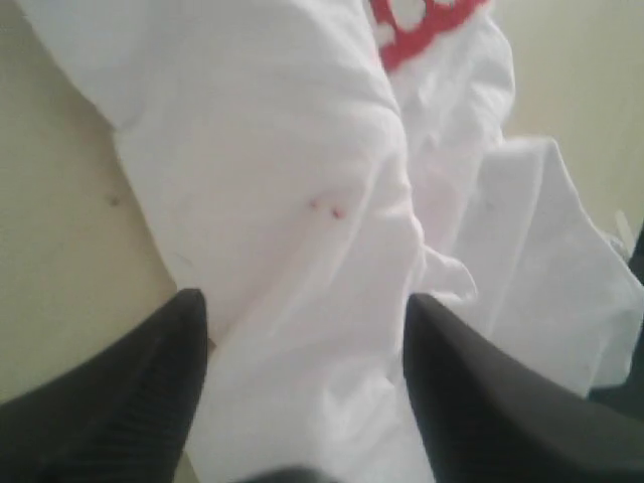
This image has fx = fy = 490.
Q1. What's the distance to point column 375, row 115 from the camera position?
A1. 7.0in

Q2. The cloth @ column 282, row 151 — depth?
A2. 7.1in

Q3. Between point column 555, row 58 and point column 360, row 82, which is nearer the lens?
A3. Point column 360, row 82

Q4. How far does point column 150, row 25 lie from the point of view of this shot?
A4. 6.7in

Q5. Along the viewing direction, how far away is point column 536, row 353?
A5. 13.8in

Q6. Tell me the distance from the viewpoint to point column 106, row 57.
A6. 6.7in

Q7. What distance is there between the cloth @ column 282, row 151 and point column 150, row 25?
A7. 2.4in

